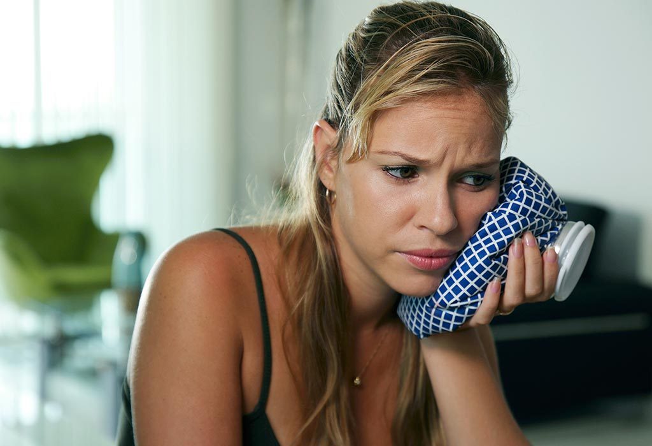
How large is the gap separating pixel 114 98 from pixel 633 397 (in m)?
3.78

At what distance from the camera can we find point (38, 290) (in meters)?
3.96

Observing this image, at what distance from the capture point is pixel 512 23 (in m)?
3.76

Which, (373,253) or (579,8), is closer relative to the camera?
(373,253)

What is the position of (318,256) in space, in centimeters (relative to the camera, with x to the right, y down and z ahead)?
(-1, 5, 124)

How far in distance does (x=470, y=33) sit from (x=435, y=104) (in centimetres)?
14

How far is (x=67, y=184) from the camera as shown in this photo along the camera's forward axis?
182 inches

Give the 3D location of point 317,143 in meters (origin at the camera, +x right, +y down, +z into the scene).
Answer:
(-0.01, -0.12, 1.20)

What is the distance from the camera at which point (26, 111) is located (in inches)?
193

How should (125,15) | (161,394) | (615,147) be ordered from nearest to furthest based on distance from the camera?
1. (161,394)
2. (615,147)
3. (125,15)

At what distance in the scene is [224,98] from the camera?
5.86m

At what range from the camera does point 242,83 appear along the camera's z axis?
19.8ft

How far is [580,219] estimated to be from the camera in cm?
340

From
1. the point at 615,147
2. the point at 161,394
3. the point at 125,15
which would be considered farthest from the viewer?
the point at 125,15

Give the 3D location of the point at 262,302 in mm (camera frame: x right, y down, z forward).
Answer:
(-97, 123, 1184)

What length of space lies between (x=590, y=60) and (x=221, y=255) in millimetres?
2913

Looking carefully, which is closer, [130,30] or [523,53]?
[523,53]

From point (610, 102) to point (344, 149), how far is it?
2754mm

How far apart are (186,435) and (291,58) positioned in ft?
17.7

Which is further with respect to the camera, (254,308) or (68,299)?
(68,299)

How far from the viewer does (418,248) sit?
106cm

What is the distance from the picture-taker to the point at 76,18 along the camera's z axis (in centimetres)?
504

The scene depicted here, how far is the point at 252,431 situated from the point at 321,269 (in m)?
0.27
